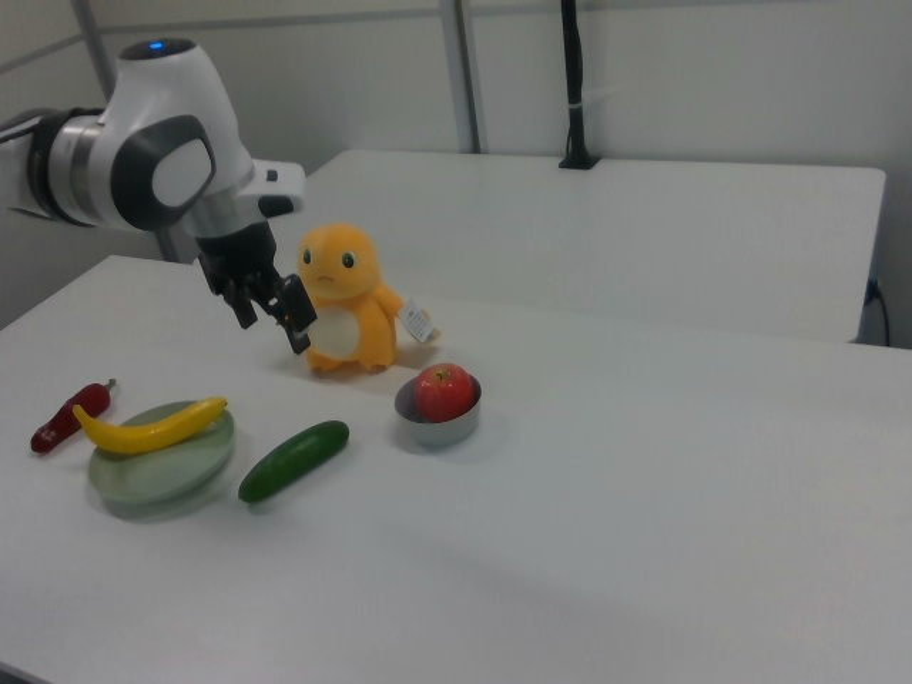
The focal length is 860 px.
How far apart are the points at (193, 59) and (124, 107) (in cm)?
7.6
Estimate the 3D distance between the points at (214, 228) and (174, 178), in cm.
10.8
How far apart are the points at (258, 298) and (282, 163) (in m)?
0.145
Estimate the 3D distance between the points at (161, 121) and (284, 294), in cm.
21.9
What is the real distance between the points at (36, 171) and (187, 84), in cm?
14.9
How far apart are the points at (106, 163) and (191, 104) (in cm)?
9.9
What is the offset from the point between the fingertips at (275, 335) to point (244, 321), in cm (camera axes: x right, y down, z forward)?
-4.0, -1.7, 1.4
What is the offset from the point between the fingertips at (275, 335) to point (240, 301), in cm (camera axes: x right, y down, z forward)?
-4.1, -3.9, 0.0
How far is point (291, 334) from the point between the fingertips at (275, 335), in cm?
5.8
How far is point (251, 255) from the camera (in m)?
0.885
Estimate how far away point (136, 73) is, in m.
0.743
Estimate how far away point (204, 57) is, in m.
0.779
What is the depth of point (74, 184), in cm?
73.1
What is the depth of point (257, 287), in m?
0.920
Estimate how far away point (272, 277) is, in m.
0.911
